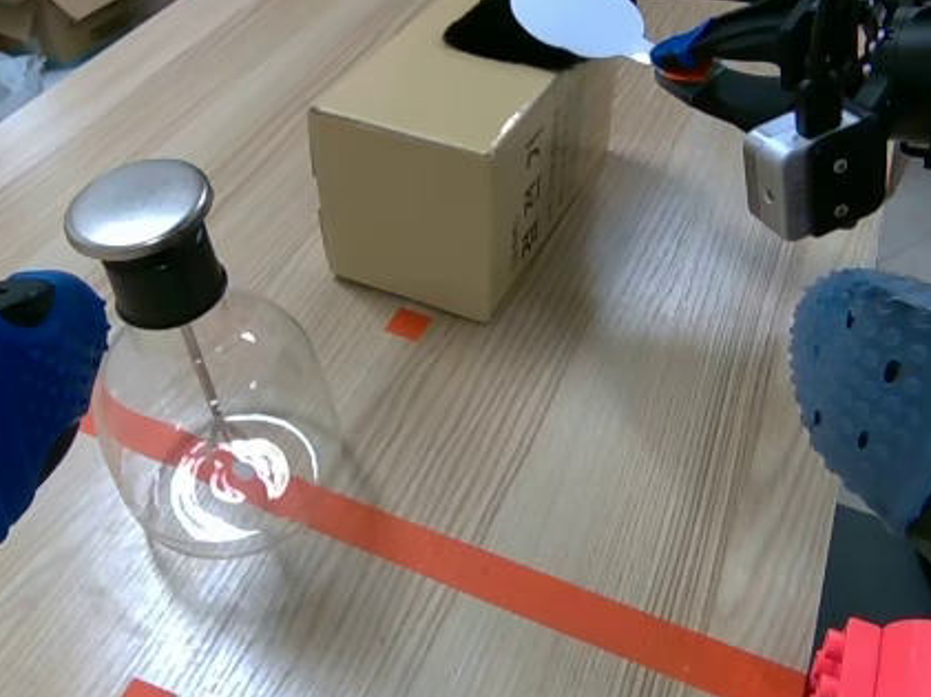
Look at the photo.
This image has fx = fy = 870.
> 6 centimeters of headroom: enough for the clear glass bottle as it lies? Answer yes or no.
No
